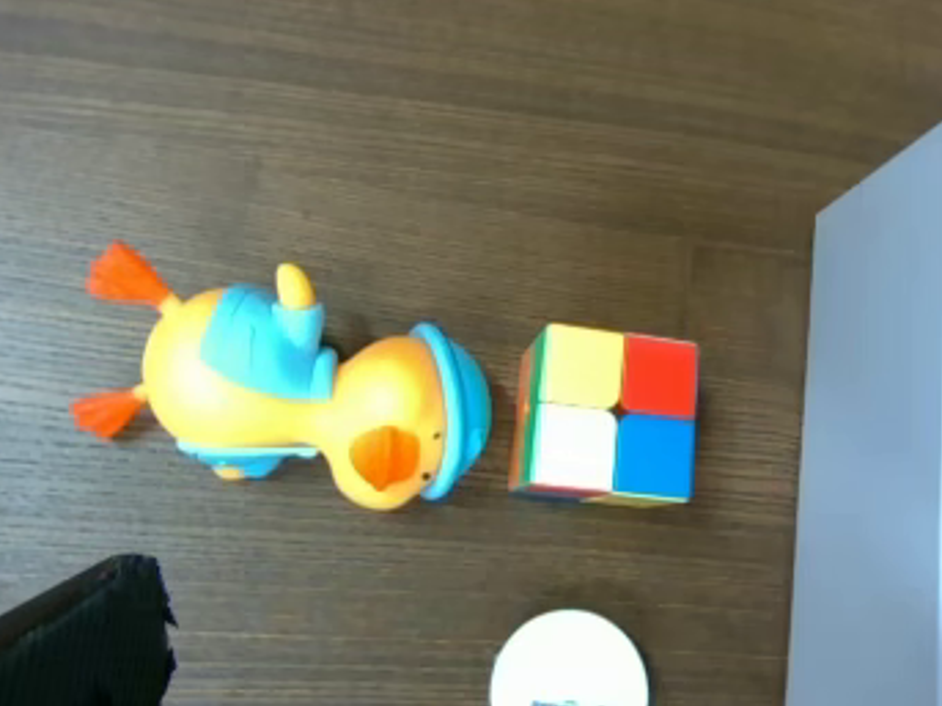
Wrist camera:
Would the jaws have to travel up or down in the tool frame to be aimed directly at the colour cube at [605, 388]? Down.
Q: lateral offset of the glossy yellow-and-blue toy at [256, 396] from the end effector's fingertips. 96mm left.
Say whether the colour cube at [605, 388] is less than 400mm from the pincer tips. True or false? True.
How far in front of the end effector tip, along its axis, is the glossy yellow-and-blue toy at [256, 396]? 142mm.
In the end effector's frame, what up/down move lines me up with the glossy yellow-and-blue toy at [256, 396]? 67mm down.
